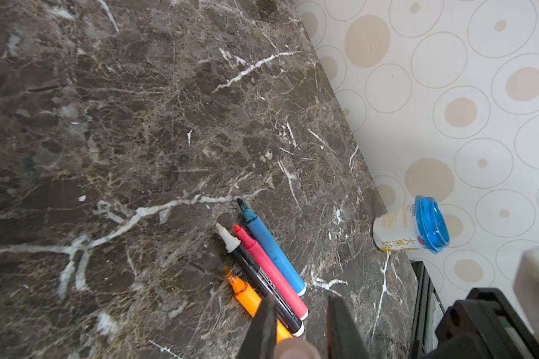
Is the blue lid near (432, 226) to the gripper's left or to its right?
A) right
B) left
A)
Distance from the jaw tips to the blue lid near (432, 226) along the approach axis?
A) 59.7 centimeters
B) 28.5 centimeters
B)
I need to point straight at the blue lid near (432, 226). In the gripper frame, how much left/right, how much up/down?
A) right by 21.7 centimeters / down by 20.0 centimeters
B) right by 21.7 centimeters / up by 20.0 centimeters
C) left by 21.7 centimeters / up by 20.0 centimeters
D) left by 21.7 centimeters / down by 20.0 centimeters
A)
